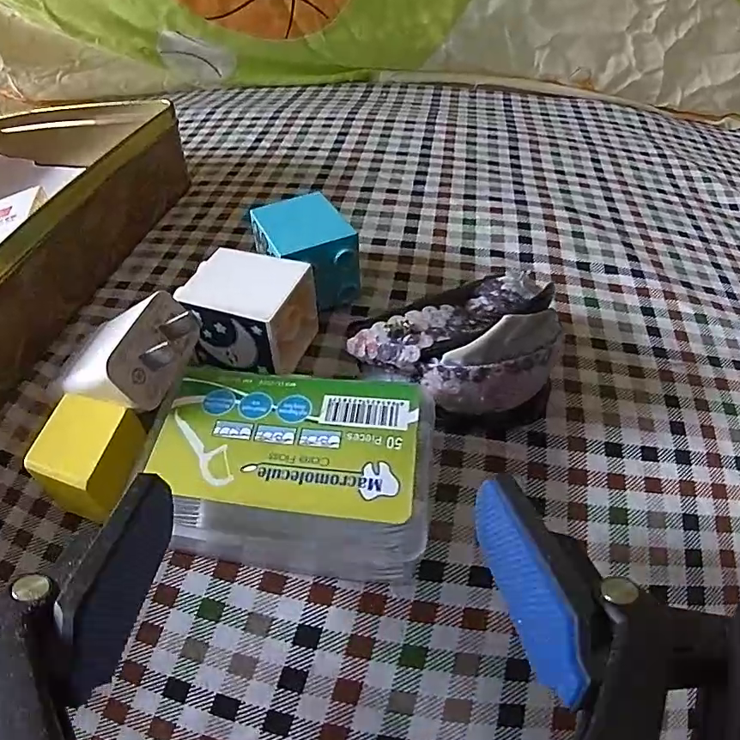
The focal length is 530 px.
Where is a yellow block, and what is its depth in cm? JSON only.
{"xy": [84, 455], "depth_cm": 13.0}
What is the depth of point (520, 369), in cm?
14.2
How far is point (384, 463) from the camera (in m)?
0.127
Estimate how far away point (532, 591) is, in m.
0.080
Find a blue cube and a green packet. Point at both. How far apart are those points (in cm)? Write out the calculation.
Blue cube: at (308, 230), depth ≈ 19.4 cm
Green packet: at (251, 439), depth ≈ 13.5 cm
Gap across the image ≈ 6.8 cm
Depth gap = 19.4 - 13.5 = 5.9 cm
Distance = √(gap across the image² + depth gap²) = √(6.8² + 5.9²) = 9.0 cm
